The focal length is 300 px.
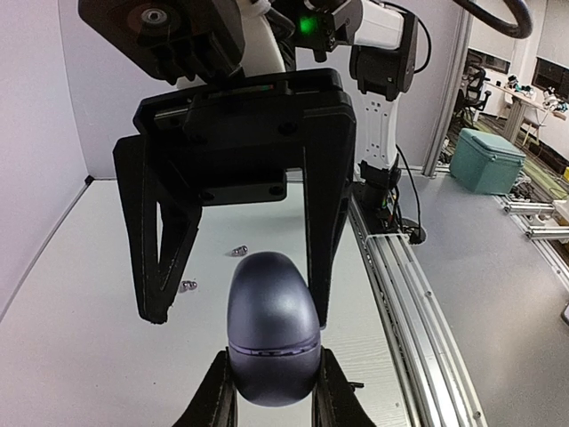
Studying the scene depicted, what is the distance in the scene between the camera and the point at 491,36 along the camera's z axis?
334.4 centimetres

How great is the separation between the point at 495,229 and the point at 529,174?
3529mm

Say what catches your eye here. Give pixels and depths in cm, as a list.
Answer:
- grey charging case [271,325]: 7.5 cm
- tabletop [107,356]: 38.1 cm

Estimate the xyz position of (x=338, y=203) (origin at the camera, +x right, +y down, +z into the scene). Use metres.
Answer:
(0.021, -0.002, 0.101)

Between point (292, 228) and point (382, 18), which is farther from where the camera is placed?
point (292, 228)

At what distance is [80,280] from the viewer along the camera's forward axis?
49.3 cm

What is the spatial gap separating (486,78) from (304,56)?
4.322 metres

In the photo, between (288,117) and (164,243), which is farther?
(164,243)

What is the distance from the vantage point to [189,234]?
0.515 ft

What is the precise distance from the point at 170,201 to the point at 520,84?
163.55 inches

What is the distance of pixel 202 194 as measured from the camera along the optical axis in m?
0.167

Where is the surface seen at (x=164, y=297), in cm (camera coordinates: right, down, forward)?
(-5.0, 3.9, 12.4)

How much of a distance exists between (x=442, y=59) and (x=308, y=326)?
2.851 ft

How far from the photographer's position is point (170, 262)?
0.446ft

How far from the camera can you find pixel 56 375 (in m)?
0.333

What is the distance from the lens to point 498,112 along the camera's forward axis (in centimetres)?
371.6

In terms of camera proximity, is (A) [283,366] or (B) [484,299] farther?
(B) [484,299]

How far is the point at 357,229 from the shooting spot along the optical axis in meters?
0.664
